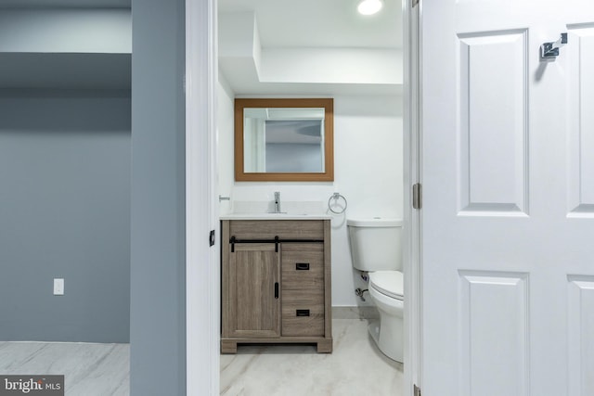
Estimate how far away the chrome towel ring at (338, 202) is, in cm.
251.6
